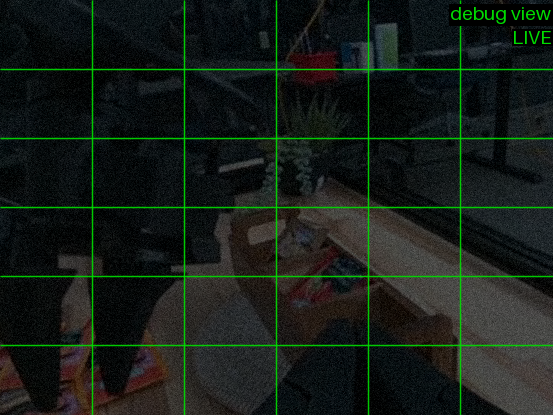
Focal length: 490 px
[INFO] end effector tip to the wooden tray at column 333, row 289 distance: 27.1cm
